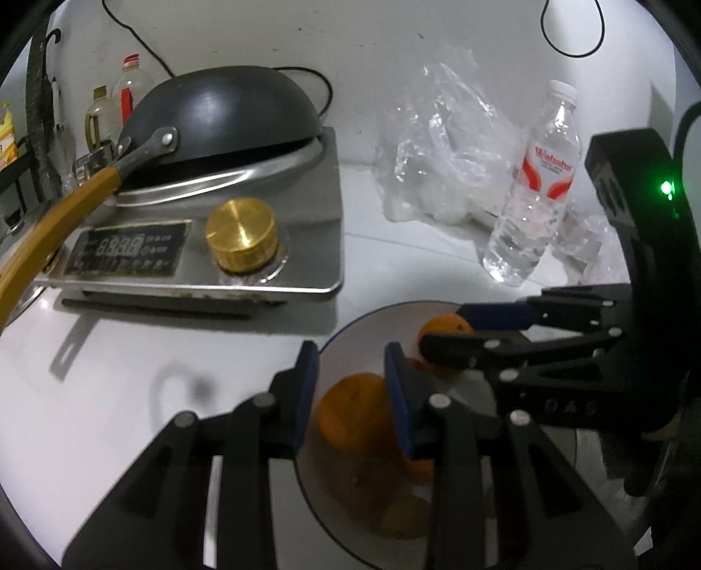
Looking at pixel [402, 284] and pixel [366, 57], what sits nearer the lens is pixel [402, 284].
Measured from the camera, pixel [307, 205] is 0.18 m away.
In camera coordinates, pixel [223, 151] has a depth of 0.21 m.
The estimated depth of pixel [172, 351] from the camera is 0.17 m.
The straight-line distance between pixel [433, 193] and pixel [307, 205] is 0.19 m.
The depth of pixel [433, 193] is 0.31 m.
